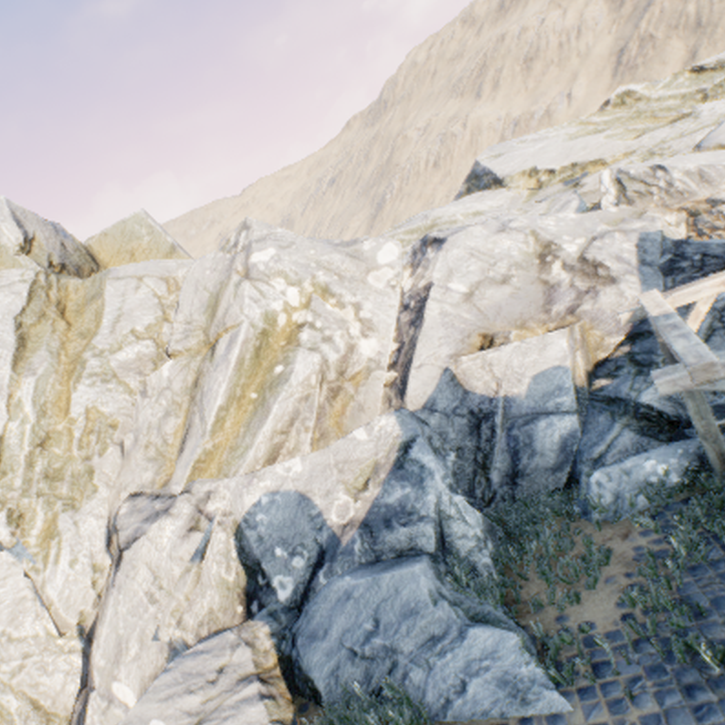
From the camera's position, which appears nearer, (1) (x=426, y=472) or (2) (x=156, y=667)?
(1) (x=426, y=472)

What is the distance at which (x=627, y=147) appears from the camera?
836 inches

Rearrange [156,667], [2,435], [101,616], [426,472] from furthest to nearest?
[2,435], [101,616], [156,667], [426,472]

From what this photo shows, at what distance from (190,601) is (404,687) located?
5.33 metres

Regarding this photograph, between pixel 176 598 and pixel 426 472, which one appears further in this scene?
pixel 176 598

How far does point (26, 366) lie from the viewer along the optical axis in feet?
52.8

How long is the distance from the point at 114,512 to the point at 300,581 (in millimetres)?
6452

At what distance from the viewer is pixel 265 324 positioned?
14.2 m

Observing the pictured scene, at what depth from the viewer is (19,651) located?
42.9 feet

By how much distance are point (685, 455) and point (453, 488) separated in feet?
11.9

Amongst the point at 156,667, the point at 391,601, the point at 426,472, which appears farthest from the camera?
the point at 156,667

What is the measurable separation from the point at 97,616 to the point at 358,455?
25.6ft

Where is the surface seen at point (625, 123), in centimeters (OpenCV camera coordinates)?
(964, -904, 2335)

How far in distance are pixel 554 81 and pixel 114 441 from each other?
79211mm

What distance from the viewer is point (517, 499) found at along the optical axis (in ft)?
36.9

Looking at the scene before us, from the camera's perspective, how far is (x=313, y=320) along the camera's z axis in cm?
1408

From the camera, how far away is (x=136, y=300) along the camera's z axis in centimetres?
1812

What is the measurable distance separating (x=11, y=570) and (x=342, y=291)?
1070cm

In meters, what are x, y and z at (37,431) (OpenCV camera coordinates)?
(-9.05, 1.92, 15.15)

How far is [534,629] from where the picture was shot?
8018mm

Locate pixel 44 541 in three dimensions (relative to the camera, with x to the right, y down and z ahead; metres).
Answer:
(-8.08, 4.53, 13.95)

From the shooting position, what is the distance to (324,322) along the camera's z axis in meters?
14.0

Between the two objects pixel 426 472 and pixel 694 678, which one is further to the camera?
pixel 426 472
